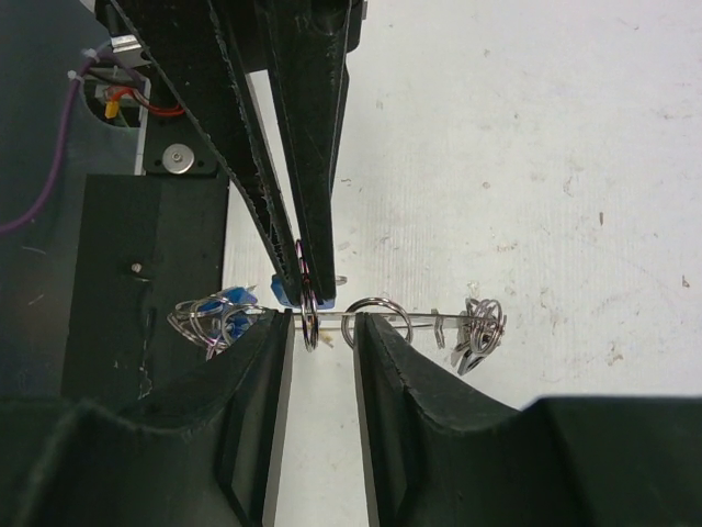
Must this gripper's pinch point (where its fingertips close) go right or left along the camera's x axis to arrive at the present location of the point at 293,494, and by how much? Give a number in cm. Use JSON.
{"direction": "left", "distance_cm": 3.9}

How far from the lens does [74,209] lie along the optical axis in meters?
0.43

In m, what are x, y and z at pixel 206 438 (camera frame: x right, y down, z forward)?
(-0.015, 0.018, 0.049)

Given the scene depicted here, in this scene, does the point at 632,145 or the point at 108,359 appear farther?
the point at 632,145

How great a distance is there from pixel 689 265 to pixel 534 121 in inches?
7.57

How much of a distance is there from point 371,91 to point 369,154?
6.5 centimetres

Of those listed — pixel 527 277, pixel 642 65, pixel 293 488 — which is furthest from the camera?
pixel 642 65

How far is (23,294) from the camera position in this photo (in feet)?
1.36

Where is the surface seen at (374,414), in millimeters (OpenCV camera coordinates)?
(5, 32, 100)

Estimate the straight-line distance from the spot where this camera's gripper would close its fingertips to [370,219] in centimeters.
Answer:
29.7

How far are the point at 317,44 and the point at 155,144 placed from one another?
38.5cm

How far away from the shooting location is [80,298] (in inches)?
16.24

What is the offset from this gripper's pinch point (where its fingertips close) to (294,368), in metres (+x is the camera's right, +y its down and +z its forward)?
(-0.040, 0.073, 0.265)

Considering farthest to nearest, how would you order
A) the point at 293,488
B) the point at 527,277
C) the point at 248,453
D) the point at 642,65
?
the point at 642,65 > the point at 527,277 > the point at 293,488 > the point at 248,453

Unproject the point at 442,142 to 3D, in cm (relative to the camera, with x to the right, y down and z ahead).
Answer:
(8.6, -11.5, 45.5)

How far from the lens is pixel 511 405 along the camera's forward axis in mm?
416

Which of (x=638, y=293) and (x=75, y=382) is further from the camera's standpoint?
(x=638, y=293)

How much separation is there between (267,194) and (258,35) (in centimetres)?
3.6

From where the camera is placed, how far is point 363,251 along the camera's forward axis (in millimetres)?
434

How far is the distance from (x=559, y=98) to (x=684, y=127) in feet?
0.40

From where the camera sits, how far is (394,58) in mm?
468

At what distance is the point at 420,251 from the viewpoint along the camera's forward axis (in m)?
0.44

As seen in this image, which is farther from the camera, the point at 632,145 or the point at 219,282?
the point at 632,145

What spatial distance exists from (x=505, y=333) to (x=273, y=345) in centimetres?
35.0

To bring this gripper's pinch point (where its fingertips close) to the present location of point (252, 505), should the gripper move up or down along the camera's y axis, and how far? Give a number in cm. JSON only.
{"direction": "down", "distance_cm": 2.3}

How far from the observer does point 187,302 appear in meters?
0.40

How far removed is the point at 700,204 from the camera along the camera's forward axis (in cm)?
45.4
